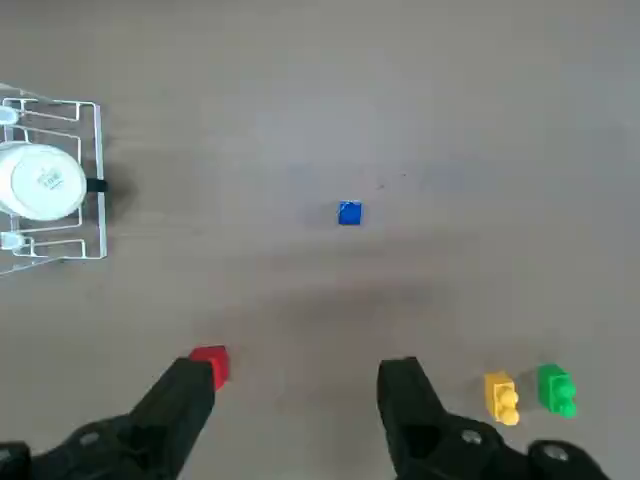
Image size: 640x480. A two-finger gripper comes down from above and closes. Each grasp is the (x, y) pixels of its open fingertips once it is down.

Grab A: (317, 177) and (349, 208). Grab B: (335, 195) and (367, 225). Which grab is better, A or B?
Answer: B

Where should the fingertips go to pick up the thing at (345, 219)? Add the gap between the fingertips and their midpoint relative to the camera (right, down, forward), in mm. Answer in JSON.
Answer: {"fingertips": [[331, 213], [366, 213]], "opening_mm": 51, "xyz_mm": [38, -46, 573]}

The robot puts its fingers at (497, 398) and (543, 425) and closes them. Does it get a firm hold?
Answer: No

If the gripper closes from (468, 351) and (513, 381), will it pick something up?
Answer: No

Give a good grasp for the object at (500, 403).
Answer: [[475, 382], [522, 408]]

